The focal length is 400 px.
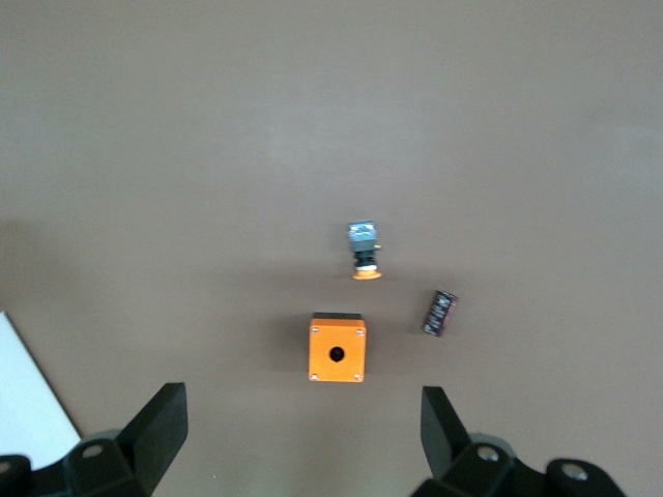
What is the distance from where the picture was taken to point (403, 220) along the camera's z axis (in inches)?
22.48

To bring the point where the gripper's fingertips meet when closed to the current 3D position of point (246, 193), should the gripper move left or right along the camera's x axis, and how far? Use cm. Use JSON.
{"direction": "left", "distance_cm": 11.4}

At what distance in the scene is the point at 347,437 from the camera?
24.45 inches

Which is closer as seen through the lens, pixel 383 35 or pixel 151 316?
pixel 383 35

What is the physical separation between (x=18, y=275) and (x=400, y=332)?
1.874 ft

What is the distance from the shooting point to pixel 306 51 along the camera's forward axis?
21.17 inches

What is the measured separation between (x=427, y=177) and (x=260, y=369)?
374mm

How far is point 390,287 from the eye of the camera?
1.920ft

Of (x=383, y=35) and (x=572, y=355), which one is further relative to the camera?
(x=572, y=355)

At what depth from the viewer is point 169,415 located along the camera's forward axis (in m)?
0.136

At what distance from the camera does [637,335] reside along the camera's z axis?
1.949 ft

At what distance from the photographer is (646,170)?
558mm

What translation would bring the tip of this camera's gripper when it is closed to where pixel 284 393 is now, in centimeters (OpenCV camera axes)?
(-6.5, 16.0, 44.7)

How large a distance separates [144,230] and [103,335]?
0.176 meters

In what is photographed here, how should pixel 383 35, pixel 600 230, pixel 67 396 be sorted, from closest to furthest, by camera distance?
pixel 383 35 → pixel 600 230 → pixel 67 396

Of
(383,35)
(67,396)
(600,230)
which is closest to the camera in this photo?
(383,35)

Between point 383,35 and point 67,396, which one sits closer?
point 383,35

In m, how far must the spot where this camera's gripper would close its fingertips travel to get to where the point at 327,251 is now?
0.418

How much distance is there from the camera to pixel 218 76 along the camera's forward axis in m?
0.543

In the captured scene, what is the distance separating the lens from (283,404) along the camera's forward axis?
61.3 cm

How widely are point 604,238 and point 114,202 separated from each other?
706mm

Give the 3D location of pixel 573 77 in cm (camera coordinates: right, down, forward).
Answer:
(32.6, -23.6, 54.0)

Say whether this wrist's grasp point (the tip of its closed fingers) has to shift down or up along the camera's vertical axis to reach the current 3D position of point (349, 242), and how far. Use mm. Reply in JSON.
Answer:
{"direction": "up", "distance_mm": 70}

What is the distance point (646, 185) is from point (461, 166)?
0.872 ft

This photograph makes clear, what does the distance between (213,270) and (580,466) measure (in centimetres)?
54.1

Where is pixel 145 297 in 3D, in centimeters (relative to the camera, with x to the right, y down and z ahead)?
(-27.9, 7.0, 59.0)

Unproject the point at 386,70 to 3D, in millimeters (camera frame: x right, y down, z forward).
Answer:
(71, -243, 541)
